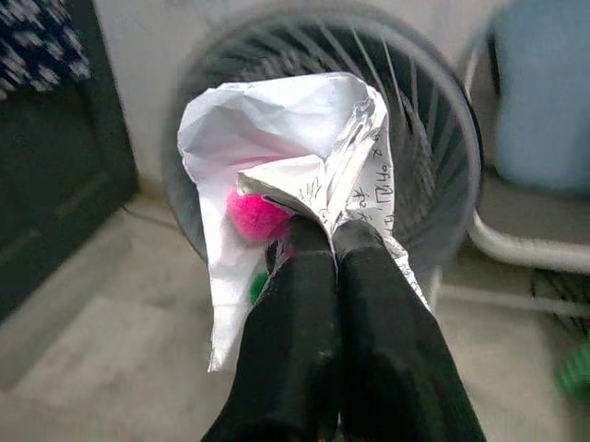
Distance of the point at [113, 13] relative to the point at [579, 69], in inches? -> Best guess: 44.9 in.
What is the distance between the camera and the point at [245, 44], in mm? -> Somewhere near 261 mm.
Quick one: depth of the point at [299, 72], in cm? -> Roughly 26.6 cm from the viewpoint.
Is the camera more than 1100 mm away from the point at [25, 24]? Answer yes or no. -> No.
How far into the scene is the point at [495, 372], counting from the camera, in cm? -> That's 86.9 cm.
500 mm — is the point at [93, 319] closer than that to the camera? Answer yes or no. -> No.
